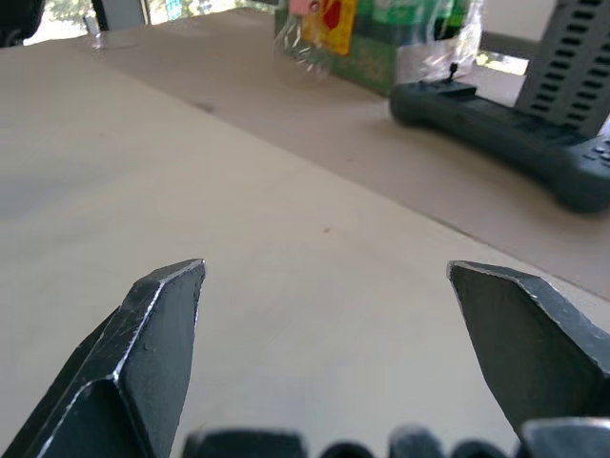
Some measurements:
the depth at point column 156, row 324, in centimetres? 7.1 cm
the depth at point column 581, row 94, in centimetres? 30.0 cm
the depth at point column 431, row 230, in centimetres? 24.0 cm
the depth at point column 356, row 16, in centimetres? 40.2 cm
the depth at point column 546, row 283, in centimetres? 7.4 cm
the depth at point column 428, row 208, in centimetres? 25.9 cm
